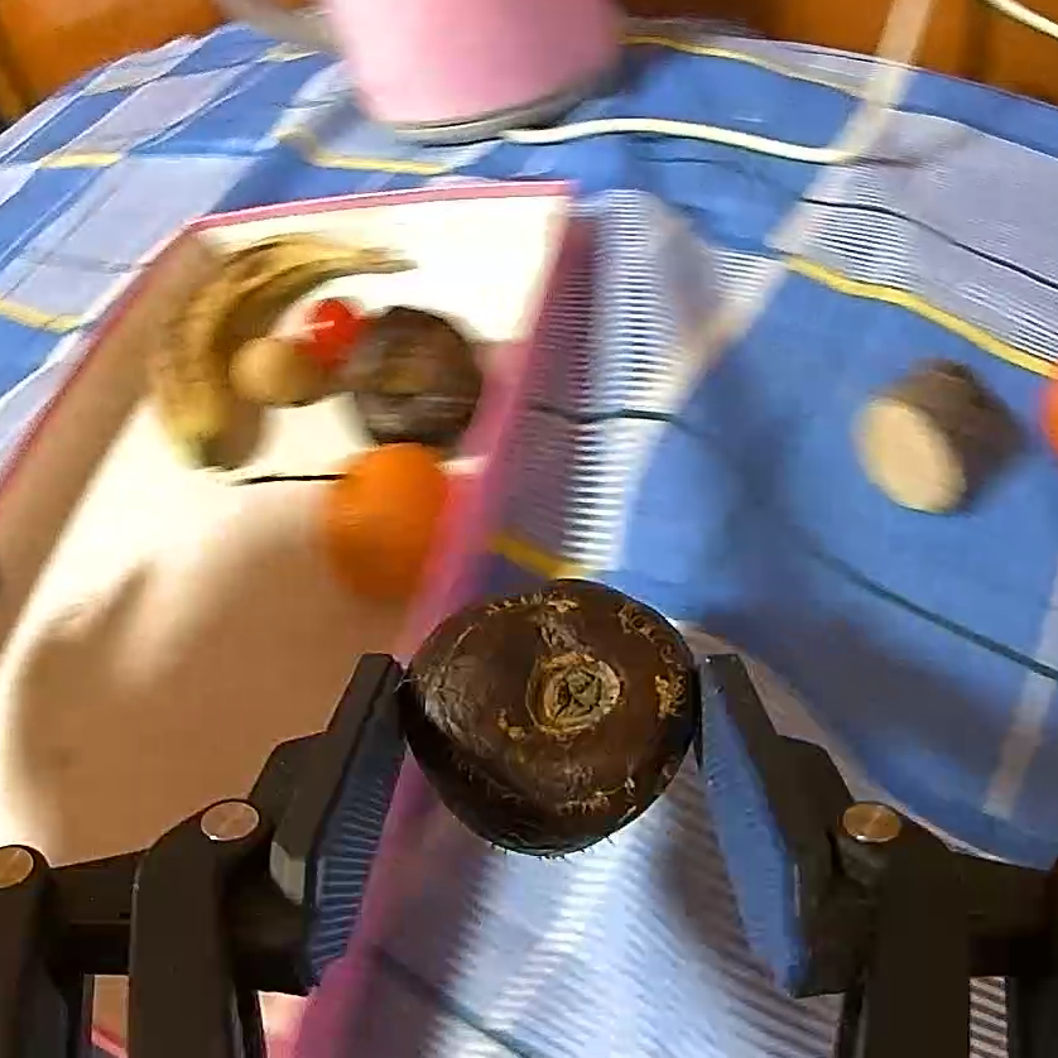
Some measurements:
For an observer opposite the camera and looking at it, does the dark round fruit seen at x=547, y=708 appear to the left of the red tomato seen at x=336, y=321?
Yes
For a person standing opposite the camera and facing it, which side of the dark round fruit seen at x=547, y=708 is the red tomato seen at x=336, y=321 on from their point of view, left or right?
Right
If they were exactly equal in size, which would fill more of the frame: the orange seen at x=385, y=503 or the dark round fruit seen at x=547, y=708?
The dark round fruit
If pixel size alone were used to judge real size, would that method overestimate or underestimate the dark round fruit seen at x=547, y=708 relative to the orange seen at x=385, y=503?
Overestimate
